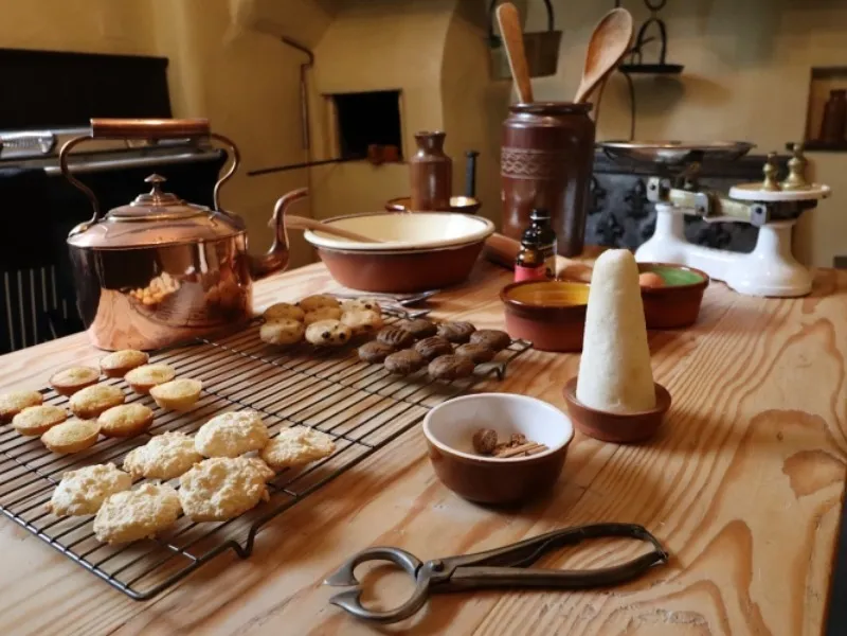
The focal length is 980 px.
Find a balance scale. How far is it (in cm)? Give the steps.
Pixel: (722, 209)
Edges: (601, 145), (811, 277)
Apparent size = √((811 - 601)² + (277 - 145)²) = 248 px
True size ≈ 35.7 cm
Depth = focal length × true size / apparent size = 980 × 35.7 / 248 = 141.1 cm
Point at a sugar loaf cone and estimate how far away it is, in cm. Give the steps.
Pixel: (616, 340)
Edges: (614, 249), (616, 410)
Apparent size = √((616 - 614)² + (410 - 249)²) = 161 px
True size ≈ 15.4 cm
Depth = focal length × true size / apparent size = 980 × 15.4 / 161 = 93.7 cm
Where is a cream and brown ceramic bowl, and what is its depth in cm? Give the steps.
Pixel: (403, 250)
Edges: (319, 254), (484, 242)
Apparent size = √((484 - 319)² + (254 - 242)²) = 165 px
True size ≈ 23.3 cm
Depth = focal length × true size / apparent size = 980 × 23.3 / 165 = 138.4 cm
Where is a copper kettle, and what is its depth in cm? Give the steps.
Pixel: (165, 254)
Edges: (157, 121), (172, 343)
Apparent size = √((172 - 157)² + (343 - 121)²) = 223 px
True size ≈ 26.4 cm
Depth = focal length × true size / apparent size = 980 × 26.4 / 223 = 116.0 cm
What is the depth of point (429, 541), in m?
0.821
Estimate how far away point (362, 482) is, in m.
0.896
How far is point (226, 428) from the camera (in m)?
0.897
